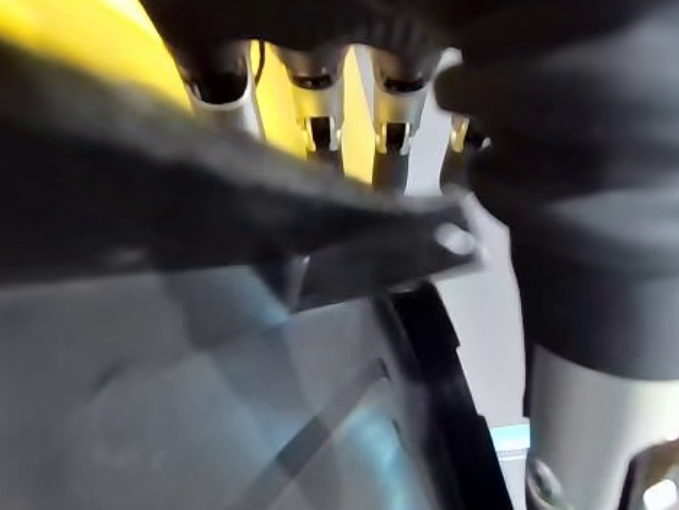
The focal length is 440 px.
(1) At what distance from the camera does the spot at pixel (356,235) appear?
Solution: 11.5 centimeters
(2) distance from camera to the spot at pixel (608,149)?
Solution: 4.3 centimeters
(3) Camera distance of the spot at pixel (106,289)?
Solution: 11.2 centimeters
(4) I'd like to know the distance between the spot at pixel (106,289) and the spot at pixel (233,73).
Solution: 5.9 centimeters
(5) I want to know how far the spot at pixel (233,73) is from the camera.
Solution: 9.8 centimeters
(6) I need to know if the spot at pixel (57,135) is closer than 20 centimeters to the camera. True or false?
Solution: True
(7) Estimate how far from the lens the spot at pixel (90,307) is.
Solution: 10.6 centimeters
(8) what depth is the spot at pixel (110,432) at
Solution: 8.8 centimeters
